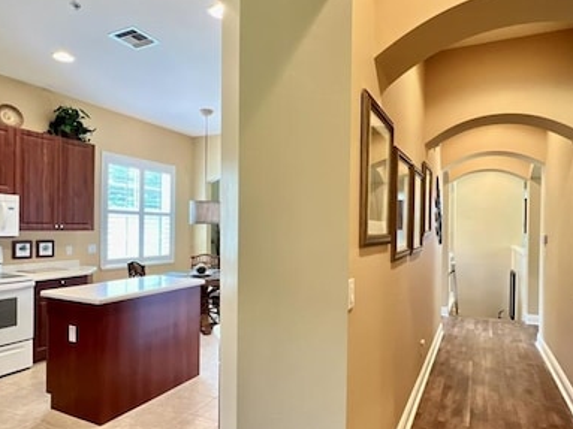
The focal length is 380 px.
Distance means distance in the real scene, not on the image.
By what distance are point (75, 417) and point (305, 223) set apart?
2.80 meters

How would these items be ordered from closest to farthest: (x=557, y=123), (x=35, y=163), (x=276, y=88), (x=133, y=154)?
(x=276, y=88) < (x=557, y=123) < (x=35, y=163) < (x=133, y=154)

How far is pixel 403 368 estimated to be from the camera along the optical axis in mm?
2627

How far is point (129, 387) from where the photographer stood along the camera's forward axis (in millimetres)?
2987

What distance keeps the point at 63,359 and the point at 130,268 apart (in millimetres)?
2304

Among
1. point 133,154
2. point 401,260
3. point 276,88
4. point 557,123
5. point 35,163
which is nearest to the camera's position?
point 276,88

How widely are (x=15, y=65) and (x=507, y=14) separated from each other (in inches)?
173

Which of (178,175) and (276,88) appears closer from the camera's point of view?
(276,88)

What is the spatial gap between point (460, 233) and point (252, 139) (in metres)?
8.96

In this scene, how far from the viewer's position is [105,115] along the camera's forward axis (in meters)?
5.43

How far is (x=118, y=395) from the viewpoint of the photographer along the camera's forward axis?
9.52 feet

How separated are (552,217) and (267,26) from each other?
4.16m

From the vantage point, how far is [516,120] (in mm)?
3333

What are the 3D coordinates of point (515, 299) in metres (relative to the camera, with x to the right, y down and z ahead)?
(4.74, 1.78, 7.69)

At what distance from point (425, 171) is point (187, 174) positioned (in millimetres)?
4477

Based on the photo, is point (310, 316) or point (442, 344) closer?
point (310, 316)

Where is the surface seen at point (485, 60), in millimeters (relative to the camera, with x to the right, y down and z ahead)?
(1724, -1319, 3318)

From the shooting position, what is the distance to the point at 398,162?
93.9 inches

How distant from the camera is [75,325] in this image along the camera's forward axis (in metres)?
2.88

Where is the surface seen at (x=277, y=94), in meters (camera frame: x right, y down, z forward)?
(-0.03, -0.36, 1.19)

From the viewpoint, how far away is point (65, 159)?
4.61 meters

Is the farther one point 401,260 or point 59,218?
point 59,218

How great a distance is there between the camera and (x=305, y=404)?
47.9 inches
